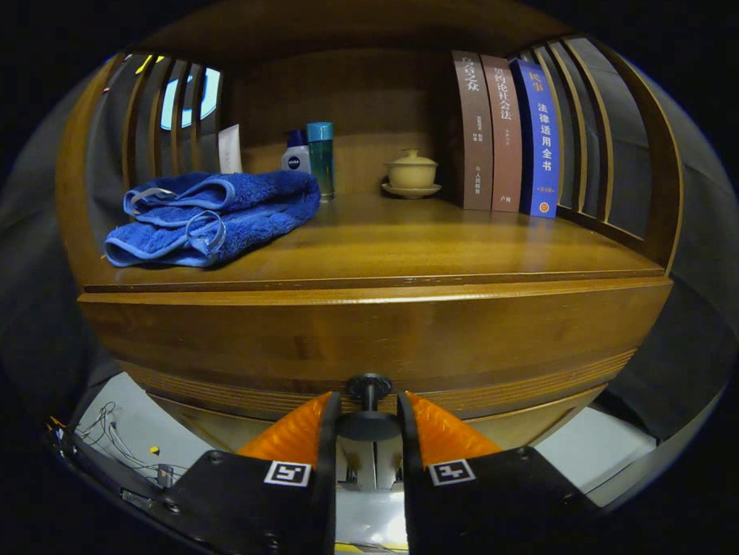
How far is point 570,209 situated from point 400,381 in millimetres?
313

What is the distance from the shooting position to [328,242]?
0.178 metres

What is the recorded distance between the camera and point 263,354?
0.128 m

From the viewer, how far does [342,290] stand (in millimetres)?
123

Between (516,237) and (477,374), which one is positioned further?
(516,237)

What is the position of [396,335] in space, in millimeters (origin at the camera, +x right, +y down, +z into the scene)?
(12, 31, 121)

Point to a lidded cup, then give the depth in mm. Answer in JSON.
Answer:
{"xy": [411, 174], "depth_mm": 324}

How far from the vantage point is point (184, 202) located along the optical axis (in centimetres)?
16.8

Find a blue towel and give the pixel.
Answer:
[213,217]

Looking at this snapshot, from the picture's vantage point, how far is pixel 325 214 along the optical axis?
0.275 meters

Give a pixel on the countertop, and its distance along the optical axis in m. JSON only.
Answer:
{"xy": [413, 245], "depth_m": 0.165}

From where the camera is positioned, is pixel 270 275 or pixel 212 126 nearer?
pixel 270 275

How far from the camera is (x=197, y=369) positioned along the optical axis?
138 millimetres

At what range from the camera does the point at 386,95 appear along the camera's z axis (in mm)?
340

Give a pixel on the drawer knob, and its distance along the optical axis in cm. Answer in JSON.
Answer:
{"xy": [369, 391], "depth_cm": 12.4}

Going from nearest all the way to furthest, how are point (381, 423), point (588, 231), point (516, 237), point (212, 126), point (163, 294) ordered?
1. point (381, 423)
2. point (163, 294)
3. point (516, 237)
4. point (588, 231)
5. point (212, 126)

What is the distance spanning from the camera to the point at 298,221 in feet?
0.758

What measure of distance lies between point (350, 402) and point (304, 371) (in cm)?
3.8

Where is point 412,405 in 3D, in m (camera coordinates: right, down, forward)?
(0.021, 0.072, 0.114)

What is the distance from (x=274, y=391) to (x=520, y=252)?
7.29 inches

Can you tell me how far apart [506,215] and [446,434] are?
258mm
